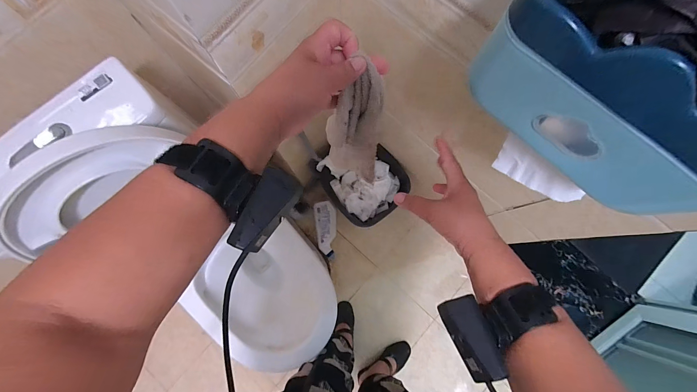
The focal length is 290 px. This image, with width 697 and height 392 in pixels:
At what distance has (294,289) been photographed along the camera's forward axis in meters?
0.875

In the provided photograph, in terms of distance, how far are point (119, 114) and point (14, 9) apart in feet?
0.630

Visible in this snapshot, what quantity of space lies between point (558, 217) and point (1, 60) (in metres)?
1.047

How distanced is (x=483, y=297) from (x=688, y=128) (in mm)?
193

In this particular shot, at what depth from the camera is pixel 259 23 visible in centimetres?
42.5

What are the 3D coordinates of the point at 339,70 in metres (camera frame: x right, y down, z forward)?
(-0.008, -0.118, 0.276)

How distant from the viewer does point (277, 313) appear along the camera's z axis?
892 mm

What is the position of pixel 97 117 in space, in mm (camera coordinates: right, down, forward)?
(-435, -136, 507)

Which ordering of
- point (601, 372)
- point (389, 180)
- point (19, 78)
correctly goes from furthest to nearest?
point (389, 180), point (19, 78), point (601, 372)

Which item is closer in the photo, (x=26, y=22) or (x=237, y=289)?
(x=26, y=22)

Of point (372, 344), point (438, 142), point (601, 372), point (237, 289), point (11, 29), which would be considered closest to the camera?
point (601, 372)

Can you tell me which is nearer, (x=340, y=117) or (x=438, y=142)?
(x=340, y=117)

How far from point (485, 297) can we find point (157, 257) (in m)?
0.280

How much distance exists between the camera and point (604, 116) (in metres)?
0.212

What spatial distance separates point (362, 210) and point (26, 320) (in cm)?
91.0

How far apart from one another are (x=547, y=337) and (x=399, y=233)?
0.945 m

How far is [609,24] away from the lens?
0.181 metres

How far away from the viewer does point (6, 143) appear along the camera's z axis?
19.48 inches

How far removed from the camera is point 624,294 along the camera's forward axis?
3.696 ft

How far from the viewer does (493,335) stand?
0.257 metres

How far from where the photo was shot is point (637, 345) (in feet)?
3.229

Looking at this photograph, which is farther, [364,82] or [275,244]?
[275,244]

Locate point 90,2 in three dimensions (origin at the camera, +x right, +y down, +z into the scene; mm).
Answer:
(-453, -340, 515)
